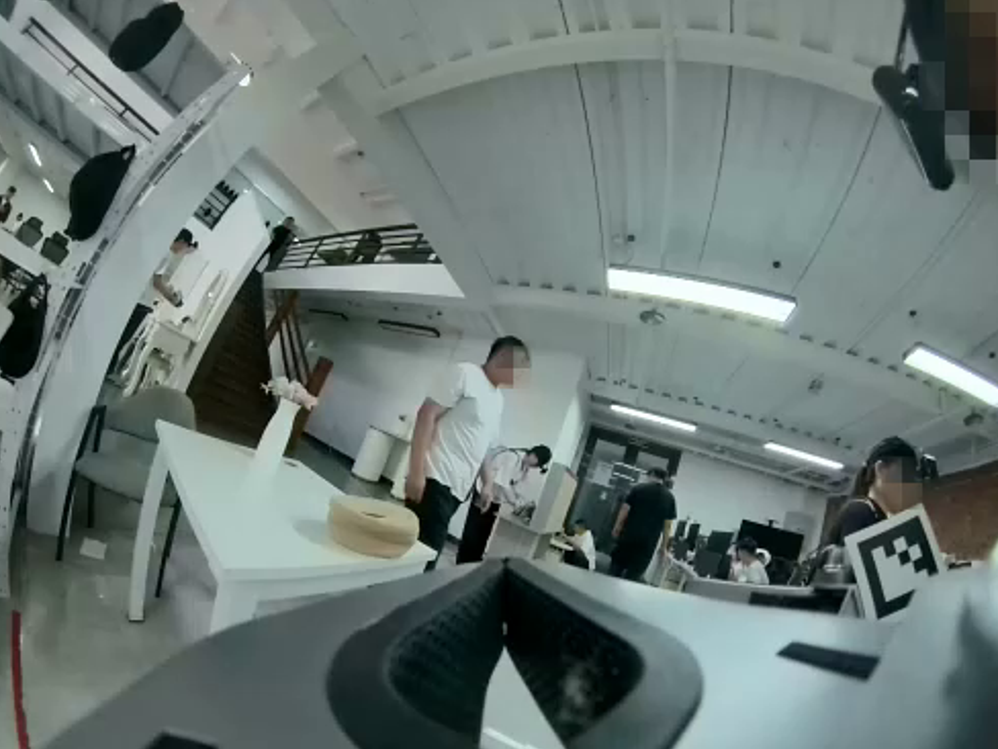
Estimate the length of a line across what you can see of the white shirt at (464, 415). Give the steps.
Actual size ≈ 68.2 cm
Edge pixels: (460, 498), (468, 363)
Size in pixels = √((468 − 460)² + (498 − 363)²) = 135 px
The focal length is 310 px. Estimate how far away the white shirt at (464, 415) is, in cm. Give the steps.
Depth = focal length × actual size / size in pixels = 310 × 68.2 / 135 = 156.6 cm
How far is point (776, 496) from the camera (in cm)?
388.9
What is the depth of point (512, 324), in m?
3.695
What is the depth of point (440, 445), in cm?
148.3
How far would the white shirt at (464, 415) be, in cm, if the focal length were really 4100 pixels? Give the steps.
Depth = focal length × actual size / size in pixels = 4100 × 68.2 / 135 = 2071.3 cm
